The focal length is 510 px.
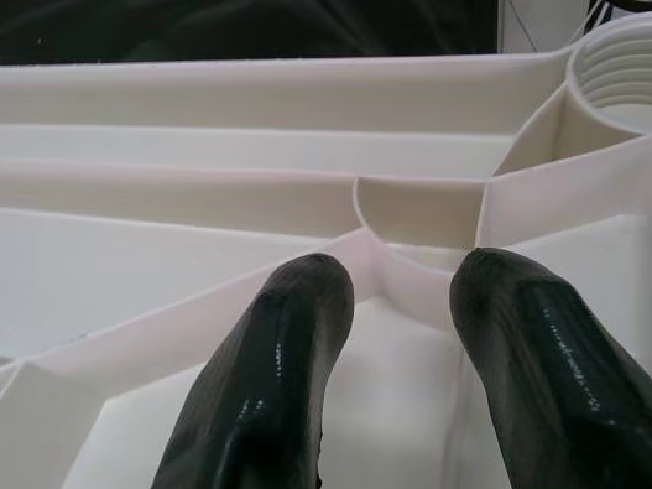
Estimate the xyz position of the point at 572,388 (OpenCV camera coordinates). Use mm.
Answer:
(29, 17, 59)

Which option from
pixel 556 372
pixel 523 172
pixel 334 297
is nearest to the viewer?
pixel 556 372

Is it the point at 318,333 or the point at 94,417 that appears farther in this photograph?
the point at 94,417

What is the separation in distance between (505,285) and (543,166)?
6.1 centimetres

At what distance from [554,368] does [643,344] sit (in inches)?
2.63

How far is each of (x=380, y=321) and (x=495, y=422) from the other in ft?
0.18

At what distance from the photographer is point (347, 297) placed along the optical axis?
3.76 inches

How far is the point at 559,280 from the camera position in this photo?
74 millimetres

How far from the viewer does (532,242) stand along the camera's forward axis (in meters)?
0.14

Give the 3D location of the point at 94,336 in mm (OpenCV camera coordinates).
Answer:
(-58, 23, 131)

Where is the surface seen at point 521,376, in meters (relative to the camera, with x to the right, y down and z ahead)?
(0.027, 0.018, 0.068)

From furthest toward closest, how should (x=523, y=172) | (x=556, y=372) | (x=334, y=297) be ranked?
(x=523, y=172) → (x=334, y=297) → (x=556, y=372)

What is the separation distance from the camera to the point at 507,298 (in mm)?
74

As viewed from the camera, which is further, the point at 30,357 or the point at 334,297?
the point at 30,357

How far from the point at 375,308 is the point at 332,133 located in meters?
0.08

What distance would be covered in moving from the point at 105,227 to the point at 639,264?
173 millimetres

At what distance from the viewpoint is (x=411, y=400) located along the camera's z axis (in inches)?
4.57

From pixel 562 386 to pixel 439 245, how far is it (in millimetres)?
84

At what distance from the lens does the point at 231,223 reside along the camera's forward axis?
174 mm

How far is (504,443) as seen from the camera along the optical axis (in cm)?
7.6

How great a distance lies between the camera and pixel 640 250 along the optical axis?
12.5cm

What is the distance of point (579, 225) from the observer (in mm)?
134

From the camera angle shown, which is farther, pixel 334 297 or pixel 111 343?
pixel 111 343
